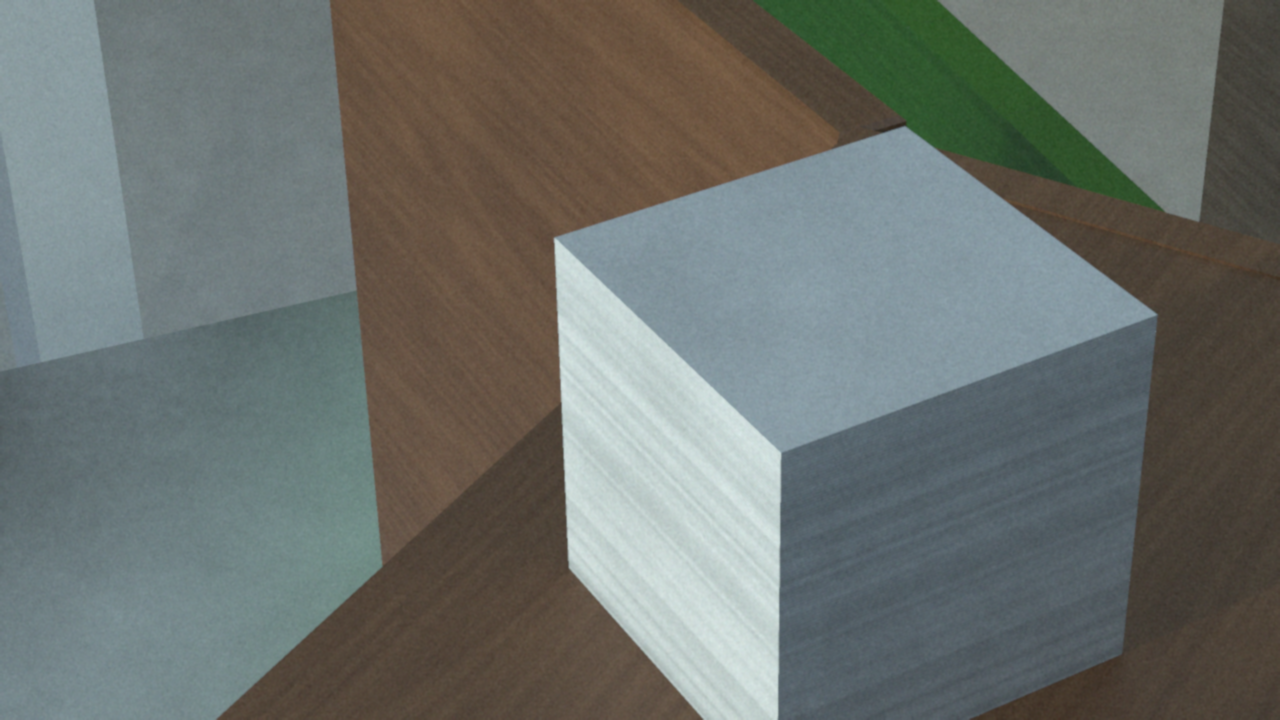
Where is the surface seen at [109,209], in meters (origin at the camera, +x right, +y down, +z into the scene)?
(-0.396, -0.112, 2.054)

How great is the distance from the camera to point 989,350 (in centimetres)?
32.2

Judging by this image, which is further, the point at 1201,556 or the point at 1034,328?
the point at 1201,556

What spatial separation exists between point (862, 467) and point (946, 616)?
31 mm

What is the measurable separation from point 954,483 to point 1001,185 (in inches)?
5.46

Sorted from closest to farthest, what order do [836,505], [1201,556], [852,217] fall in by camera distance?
[836,505], [852,217], [1201,556]

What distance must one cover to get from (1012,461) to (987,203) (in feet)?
0.127

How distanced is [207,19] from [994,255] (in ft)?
9.830

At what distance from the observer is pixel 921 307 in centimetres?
33.0

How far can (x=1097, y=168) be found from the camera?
98.2cm

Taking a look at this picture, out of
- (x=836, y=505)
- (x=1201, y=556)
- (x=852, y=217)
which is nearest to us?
(x=836, y=505)

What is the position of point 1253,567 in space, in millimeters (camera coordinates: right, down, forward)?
(83, 28, 371)

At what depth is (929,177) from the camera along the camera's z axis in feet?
1.163

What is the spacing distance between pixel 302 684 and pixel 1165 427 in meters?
0.131

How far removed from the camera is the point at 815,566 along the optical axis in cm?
31.8

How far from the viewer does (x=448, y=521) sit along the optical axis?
38.3 centimetres

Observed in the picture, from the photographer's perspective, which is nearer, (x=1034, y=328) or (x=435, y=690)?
(x=1034, y=328)

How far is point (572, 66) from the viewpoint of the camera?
0.561 metres

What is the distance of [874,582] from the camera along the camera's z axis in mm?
325

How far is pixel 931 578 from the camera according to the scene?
33.0 centimetres

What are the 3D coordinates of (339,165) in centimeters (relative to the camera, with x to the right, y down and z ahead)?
(-32.4, -21.0, 297.1)
